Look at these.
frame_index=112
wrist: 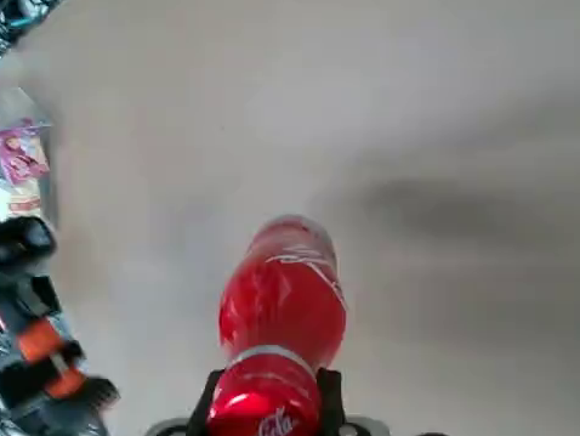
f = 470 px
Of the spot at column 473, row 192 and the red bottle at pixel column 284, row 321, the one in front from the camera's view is the red bottle at pixel column 284, row 321.
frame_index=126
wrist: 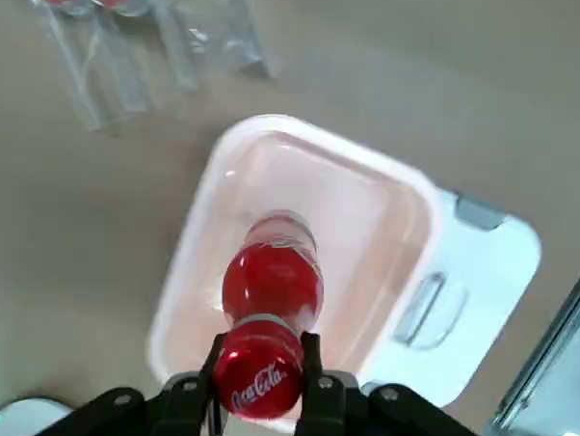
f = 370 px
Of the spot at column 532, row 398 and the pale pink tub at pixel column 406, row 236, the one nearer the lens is the pale pink tub at pixel column 406, row 236.
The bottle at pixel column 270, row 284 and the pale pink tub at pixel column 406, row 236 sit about 27.4cm from each other.
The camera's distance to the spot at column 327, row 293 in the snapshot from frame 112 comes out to 18.9cm.
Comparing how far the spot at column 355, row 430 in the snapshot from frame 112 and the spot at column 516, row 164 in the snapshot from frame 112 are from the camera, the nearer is the spot at column 355, row 430 in the snapshot from frame 112.
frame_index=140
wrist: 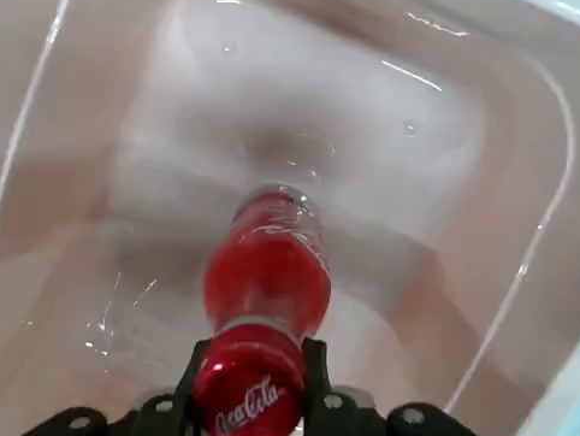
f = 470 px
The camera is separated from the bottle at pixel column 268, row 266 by 17.7cm.
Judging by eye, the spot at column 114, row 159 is 27.5cm from the camera.
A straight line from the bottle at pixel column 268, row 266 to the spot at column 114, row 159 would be 14.8cm long.
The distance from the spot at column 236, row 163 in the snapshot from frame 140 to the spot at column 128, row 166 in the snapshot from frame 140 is 6.7cm.
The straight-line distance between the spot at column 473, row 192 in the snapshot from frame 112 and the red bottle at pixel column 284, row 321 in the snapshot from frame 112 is 35.0cm.
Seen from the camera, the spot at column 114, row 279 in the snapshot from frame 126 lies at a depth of 53.3cm.
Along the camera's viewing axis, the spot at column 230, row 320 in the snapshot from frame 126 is 17.3cm out.
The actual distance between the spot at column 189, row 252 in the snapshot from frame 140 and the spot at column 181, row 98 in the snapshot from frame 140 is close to 9.7cm.
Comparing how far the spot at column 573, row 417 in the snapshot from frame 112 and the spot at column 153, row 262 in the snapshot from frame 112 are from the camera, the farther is the spot at column 153, row 262 in the snapshot from frame 112.
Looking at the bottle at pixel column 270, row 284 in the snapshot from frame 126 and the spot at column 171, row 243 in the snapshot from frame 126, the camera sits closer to the bottle at pixel column 270, row 284 in the snapshot from frame 126.
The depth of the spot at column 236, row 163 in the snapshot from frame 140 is 27.7cm.
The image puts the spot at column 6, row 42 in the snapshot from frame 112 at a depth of 106.9cm.
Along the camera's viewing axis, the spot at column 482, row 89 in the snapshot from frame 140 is 24.6cm out.
